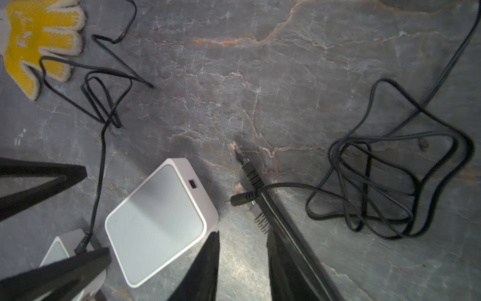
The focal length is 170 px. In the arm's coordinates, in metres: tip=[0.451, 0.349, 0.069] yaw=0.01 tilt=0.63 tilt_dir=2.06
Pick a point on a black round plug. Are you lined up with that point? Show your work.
Black round plug: at (240, 202)
Spot straight below the gripper: (259, 215)
Offset right in the picture ≈ -0.011 m
Offset up in the picture ≈ 0.011 m
Picture right, in the arm's axes = (cos(yaw), sin(yaw)) = (cos(0.01), sin(0.01)) = (1.000, 0.010)
Picture up, in the arm's axes = (-sin(yaw), cos(yaw)) = (-0.010, 1.000)
Move = offset right · picture right + offset up · picture up = -0.011 · (1.000, 0.010) + 0.011 · (-0.010, 1.000) = (-0.011, 0.011) m
Target = tip + move = (0.451, 0.349) + (-0.011, 0.011) = (0.440, 0.360) m
Length of the move = √((-0.011)² + 0.011²) = 0.016 m
Lined up (within 0.02 m)? 0.016 < 0.02, so yes
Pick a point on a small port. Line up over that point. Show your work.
Small port: at (192, 183)
Spot straight below the gripper: (259, 215)
Offset right in the picture ≈ -0.062 m
Offset up in the picture ≈ 0.022 m
Picture right, in the arm's axes = (cos(yaw), sin(yaw)) = (cos(0.01), sin(0.01)) = (1.000, 0.010)
Picture up, in the arm's axes = (-sin(yaw), cos(yaw)) = (-0.010, 1.000)
Move = offset right · picture right + offset up · picture up = -0.062 · (1.000, 0.010) + 0.022 · (-0.010, 1.000) = (-0.062, 0.021) m
Target = tip + move = (0.451, 0.349) + (-0.062, 0.021) = (0.389, 0.370) m
Length of the move = √((-0.062)² + 0.021²) = 0.065 m
Already lined up (within 0.02 m)? 0.065 ≥ 0.02, so no
